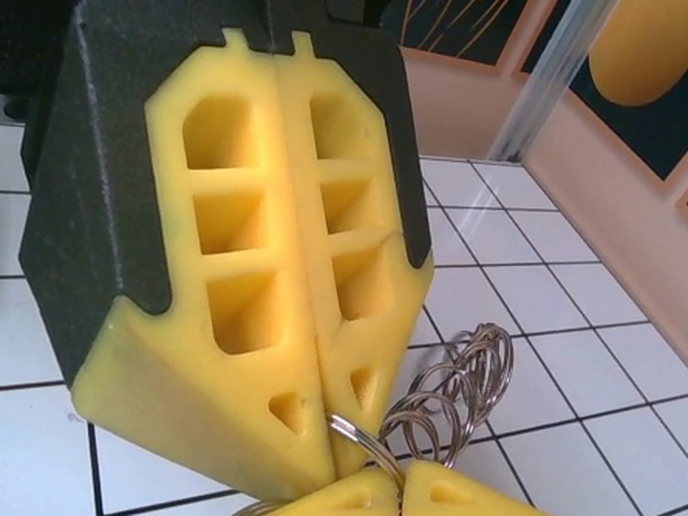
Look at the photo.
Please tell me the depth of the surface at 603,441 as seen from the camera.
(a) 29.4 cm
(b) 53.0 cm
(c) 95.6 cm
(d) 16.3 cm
(b) 53.0 cm

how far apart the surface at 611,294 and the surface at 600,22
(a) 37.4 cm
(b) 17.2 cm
(a) 37.4 cm

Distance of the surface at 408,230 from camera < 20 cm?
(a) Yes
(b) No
(a) Yes

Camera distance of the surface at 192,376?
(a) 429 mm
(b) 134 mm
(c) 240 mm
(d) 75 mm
(d) 75 mm

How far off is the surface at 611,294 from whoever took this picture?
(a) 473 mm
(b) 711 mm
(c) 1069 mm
(b) 711 mm

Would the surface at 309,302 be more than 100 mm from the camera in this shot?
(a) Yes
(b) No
(b) No

